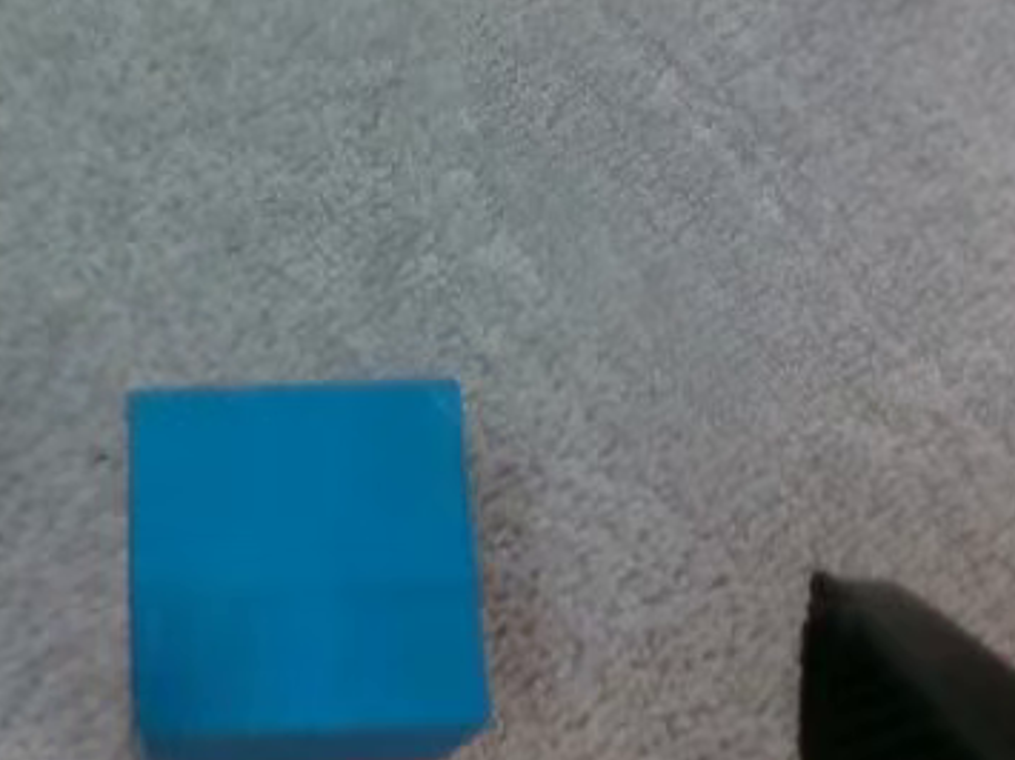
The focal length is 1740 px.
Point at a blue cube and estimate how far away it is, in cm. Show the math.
Location: (304, 570)
Opposite edges: (132, 591), (478, 580)
Apparent span = sqrt((478 - 132)^2 + (591 - 580)^2) = 346 px
True span ≈ 3.9 cm
Distance from the camera = focal length * true span / apparent span = 1740 * 3.9 / 346 = 19.6 cm
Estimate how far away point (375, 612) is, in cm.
19.4
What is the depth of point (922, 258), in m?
0.30
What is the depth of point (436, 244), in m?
0.30
